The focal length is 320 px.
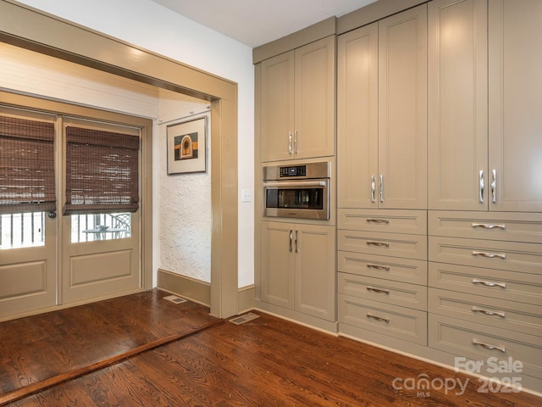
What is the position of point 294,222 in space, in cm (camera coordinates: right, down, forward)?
(22, 18, 309)

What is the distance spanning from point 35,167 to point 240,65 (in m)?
2.29

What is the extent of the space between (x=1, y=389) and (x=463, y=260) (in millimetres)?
3089

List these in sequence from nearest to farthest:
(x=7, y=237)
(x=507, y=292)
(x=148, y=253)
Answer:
(x=507, y=292) < (x=7, y=237) < (x=148, y=253)

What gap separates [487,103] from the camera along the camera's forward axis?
209 cm

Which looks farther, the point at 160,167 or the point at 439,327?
the point at 160,167

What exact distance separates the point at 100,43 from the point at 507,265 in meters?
3.08

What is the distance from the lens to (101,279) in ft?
12.3

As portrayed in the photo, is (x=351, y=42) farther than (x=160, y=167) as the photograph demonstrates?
No

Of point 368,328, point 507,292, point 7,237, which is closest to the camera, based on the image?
point 507,292

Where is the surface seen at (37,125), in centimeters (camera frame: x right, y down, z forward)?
(-234, -79, 321)

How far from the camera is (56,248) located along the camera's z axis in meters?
3.40

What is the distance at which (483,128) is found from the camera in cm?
210

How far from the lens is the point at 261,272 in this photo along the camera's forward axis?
3363 millimetres

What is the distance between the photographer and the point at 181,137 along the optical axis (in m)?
3.82

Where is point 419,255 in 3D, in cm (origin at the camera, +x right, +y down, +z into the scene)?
(111, 39, 238)

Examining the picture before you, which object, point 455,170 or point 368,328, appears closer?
point 455,170

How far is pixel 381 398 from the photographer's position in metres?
1.92

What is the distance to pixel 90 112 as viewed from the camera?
3549mm

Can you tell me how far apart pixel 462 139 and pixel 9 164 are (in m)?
3.89

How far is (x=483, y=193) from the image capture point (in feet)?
6.87

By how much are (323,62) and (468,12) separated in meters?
1.10

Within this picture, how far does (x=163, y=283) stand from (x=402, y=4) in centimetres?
384
